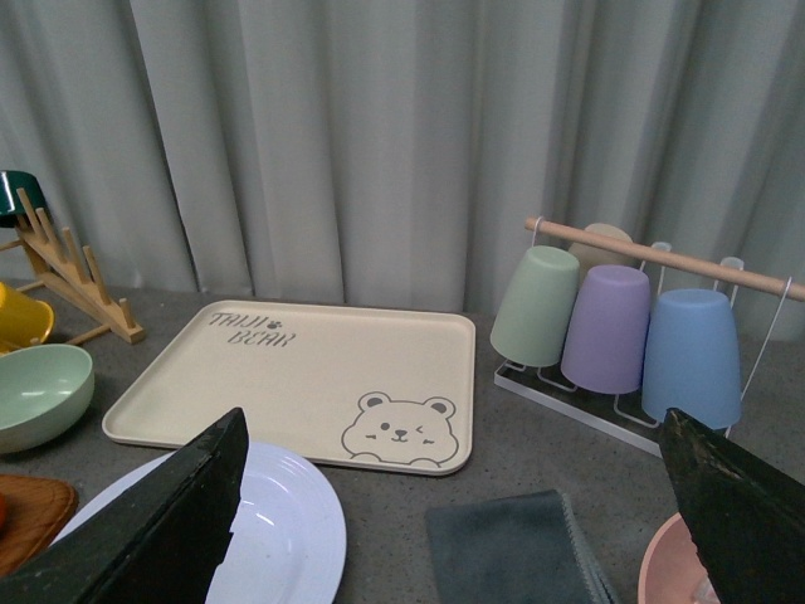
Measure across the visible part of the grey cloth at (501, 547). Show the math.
Physical size ≈ 12.2 cm
Opposite edges: (430, 547), (588, 547)
Size in the image = 588 - 430 = 158 px
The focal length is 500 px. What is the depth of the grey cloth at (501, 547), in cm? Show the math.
Distance = focal length * physical size / size in the image = 500 * 12.2 / 158 = 38.6 cm
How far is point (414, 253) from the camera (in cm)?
67.9
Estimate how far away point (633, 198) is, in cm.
61.8
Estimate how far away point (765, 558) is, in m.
0.07
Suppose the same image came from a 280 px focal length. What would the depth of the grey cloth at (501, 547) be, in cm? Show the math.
Distance = focal length * physical size / size in the image = 280 * 12.2 / 158 = 21.6 cm
